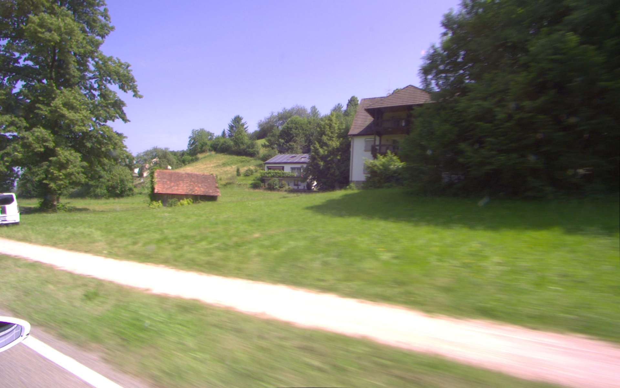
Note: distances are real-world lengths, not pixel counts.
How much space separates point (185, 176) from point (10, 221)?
17.5 m

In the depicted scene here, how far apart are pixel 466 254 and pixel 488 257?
0.61 meters

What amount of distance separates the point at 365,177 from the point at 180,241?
26.0 metres

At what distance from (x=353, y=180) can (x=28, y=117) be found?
34.4 meters

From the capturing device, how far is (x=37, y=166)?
87.6 ft

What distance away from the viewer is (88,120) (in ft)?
94.1

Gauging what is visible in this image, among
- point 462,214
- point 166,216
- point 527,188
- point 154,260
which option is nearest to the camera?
point 154,260

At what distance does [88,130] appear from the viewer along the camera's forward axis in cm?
2856

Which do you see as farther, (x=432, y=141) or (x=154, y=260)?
(x=432, y=141)

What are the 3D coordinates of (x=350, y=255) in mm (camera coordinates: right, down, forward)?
(1008, 1344, 7965)

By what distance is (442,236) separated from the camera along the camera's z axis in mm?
9883

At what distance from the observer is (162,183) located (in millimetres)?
32645

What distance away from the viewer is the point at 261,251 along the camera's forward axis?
8.48 metres

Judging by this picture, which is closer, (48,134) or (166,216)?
(166,216)

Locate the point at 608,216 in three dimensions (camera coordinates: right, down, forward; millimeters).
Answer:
(9595, 501, 10190)

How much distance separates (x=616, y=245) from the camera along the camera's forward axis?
7.72 m

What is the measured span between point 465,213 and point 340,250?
796 centimetres

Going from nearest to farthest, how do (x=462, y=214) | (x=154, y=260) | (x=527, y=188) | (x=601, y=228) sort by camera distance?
(x=154, y=260) < (x=601, y=228) < (x=462, y=214) < (x=527, y=188)

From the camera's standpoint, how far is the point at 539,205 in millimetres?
13267

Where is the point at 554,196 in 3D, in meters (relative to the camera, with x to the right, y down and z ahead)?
(10.51, -0.13, 13.64)

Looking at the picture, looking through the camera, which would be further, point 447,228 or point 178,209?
point 178,209

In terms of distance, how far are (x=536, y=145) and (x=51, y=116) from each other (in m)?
36.6

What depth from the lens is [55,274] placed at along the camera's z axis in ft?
21.3
